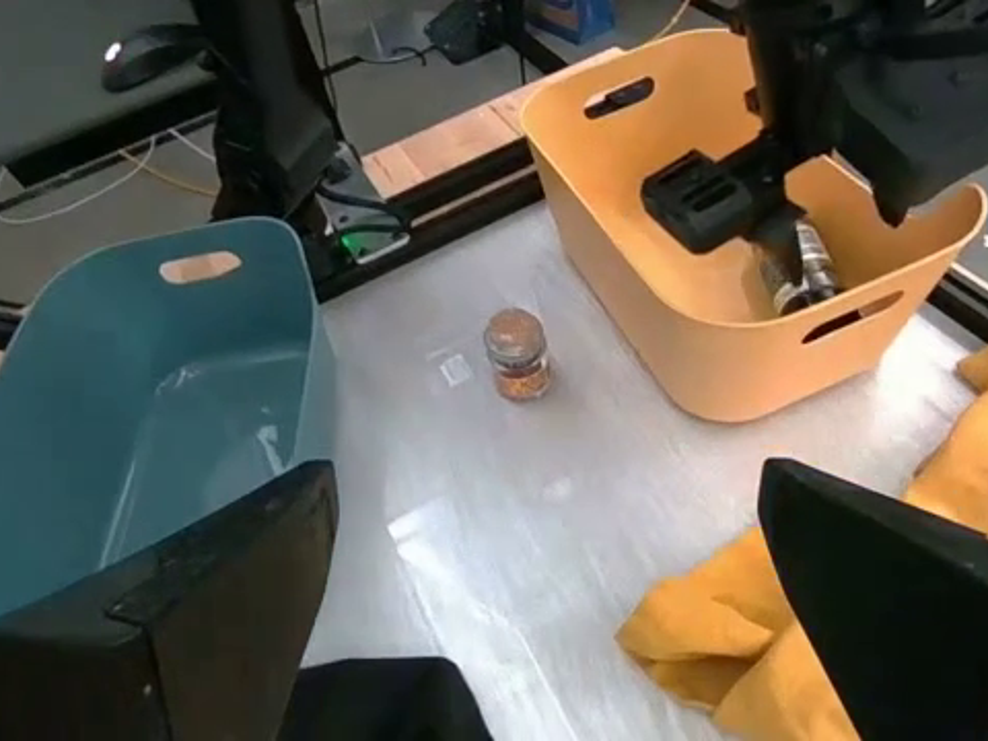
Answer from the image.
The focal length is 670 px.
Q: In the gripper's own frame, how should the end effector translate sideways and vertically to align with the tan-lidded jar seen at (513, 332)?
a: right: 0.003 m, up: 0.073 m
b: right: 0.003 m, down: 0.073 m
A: b
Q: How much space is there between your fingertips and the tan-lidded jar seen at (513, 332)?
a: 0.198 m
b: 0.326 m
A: b
